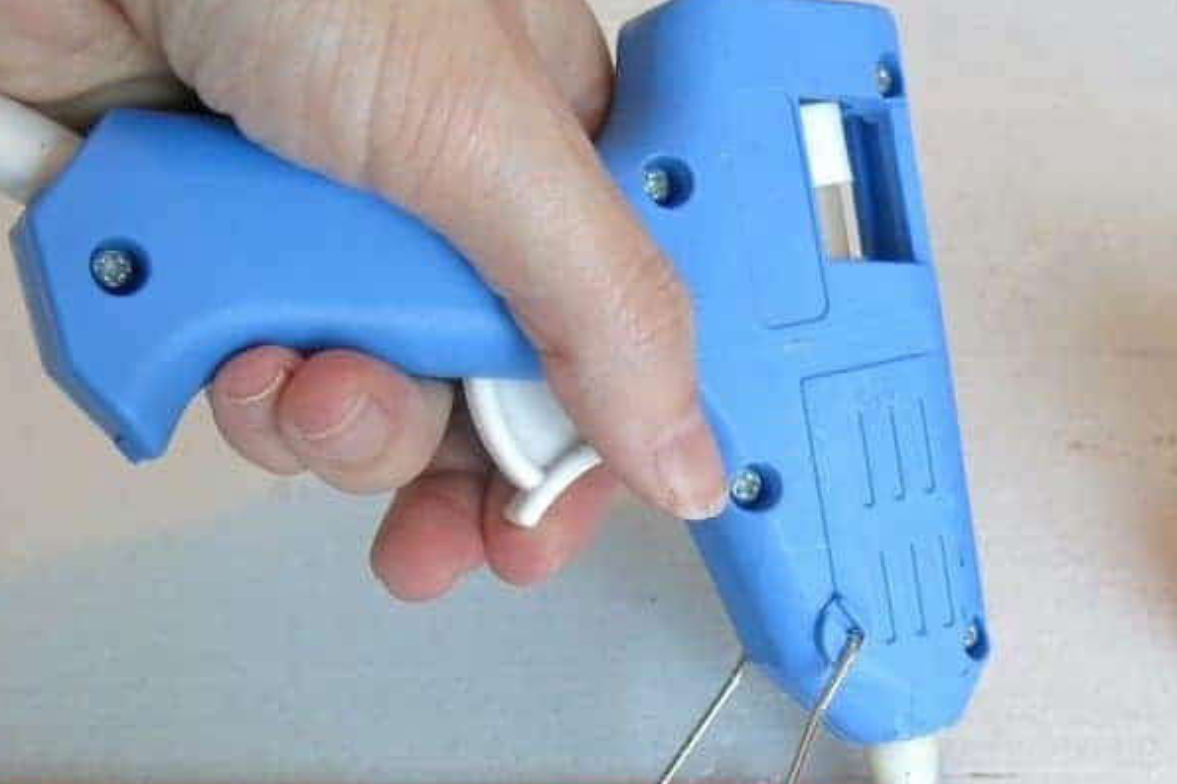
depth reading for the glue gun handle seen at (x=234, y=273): 0.292 meters
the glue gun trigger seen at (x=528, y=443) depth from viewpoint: 0.328 meters
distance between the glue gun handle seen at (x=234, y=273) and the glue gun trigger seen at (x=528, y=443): 0.051 meters
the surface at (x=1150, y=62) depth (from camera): 0.436 meters
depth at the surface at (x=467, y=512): 0.365 meters
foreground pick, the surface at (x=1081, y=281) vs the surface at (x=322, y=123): the surface at (x=322, y=123)
